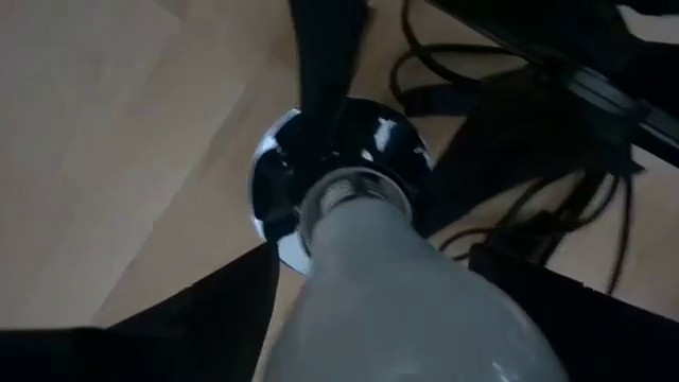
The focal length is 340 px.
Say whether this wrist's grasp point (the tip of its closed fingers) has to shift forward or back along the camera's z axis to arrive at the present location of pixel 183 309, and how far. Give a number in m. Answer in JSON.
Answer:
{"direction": "back", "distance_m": 0.046}

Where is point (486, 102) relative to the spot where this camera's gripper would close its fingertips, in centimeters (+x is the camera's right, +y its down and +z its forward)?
(3.9, -5.0, 0.9)

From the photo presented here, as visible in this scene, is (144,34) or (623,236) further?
(623,236)

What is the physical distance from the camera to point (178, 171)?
18.2 centimetres

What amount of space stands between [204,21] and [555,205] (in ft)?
0.71

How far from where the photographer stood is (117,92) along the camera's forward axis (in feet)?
0.56

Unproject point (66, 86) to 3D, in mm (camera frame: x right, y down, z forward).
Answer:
(-137, -53, 170)

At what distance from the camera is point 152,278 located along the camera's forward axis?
192 millimetres

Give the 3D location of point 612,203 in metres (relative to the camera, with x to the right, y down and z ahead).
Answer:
(0.163, 0.006, 0.206)

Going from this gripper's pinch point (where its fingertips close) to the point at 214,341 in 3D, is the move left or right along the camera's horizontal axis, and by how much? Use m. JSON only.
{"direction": "left", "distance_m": 0.034}

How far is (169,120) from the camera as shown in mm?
177

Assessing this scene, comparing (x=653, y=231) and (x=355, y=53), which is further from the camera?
(x=653, y=231)

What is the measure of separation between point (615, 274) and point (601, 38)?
7.68 inches

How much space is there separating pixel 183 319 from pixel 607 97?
0.10 m

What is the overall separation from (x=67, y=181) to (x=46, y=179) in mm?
10

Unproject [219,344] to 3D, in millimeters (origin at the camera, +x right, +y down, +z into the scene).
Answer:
(-24, 29, 66)

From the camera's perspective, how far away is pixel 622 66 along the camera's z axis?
0.08 meters

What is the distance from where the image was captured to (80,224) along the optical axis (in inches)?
7.19

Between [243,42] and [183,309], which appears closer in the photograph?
[183,309]

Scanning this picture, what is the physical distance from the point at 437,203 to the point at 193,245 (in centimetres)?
13.7

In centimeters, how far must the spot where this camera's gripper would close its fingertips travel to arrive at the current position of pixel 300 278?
10.1

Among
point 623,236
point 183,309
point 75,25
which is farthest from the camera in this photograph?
point 623,236

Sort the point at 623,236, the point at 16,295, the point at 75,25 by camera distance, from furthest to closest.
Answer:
the point at 623,236, the point at 16,295, the point at 75,25

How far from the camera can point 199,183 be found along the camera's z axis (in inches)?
7.24

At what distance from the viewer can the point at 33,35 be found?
0.540 feet

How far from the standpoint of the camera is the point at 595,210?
20.6cm

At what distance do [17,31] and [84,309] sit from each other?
0.477ft
